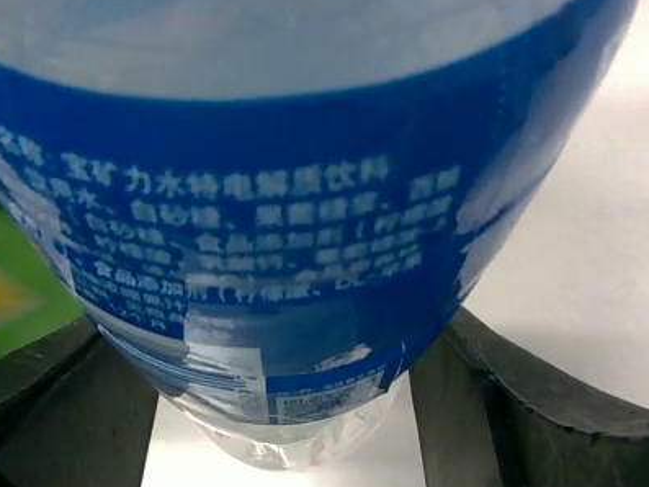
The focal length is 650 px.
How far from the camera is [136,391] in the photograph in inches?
4.85

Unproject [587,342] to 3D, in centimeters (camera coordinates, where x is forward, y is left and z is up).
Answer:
(24.2, -9.8, -3.7)

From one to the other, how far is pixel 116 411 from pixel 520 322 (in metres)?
0.173

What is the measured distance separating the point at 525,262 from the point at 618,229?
0.039 m

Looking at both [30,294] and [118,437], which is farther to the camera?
[30,294]

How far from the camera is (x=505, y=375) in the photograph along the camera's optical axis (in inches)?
3.50

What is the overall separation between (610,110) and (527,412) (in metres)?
0.226

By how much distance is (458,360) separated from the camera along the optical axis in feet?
0.313

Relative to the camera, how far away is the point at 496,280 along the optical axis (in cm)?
24.9

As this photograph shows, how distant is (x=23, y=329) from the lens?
18.0 centimetres

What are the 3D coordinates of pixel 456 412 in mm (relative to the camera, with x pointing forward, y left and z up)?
(97, -20, -25)

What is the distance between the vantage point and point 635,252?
0.817 feet

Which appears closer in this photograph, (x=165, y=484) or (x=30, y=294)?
(x=30, y=294)

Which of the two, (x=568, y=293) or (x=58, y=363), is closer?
(x=58, y=363)

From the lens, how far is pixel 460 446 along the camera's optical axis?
0.095 m

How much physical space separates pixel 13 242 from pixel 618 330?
0.684 ft

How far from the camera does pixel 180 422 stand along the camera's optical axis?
242 mm
